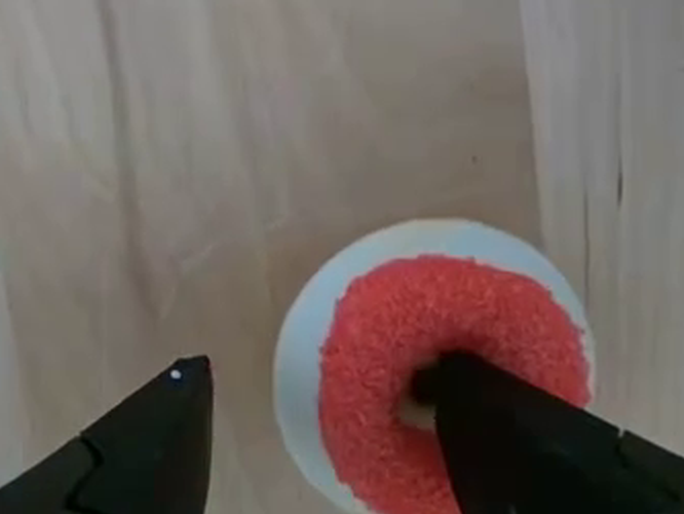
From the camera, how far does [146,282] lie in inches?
4.66

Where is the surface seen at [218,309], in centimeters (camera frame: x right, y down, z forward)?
(-2.3, 1.0, 12.1)

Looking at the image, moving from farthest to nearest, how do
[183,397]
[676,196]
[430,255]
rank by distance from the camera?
[676,196] → [430,255] → [183,397]

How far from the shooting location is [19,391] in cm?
11.9

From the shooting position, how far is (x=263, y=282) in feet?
0.396

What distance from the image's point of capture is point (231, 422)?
0.124 meters

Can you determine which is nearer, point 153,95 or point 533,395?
point 533,395

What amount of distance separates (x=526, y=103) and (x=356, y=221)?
0.118 ft

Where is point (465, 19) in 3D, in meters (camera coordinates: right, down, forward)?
(0.021, -0.041, 0.118)

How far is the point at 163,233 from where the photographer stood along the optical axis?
4.63 inches

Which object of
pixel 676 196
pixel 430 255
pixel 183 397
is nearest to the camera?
pixel 183 397

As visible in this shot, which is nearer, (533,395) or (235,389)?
(533,395)

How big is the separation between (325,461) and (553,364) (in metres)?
0.038

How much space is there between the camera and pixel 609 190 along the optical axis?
12.5 centimetres

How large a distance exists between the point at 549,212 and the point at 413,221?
2.5 cm

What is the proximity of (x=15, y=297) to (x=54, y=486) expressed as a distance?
6.5cm

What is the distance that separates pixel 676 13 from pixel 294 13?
66mm

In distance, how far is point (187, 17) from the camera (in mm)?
113

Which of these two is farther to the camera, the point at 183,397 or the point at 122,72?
the point at 122,72

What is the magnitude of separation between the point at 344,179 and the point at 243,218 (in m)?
0.019

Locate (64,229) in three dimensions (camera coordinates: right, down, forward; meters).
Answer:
(-0.050, -0.005, 0.115)

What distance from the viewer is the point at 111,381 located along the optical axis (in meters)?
0.120

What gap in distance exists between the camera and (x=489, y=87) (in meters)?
0.120
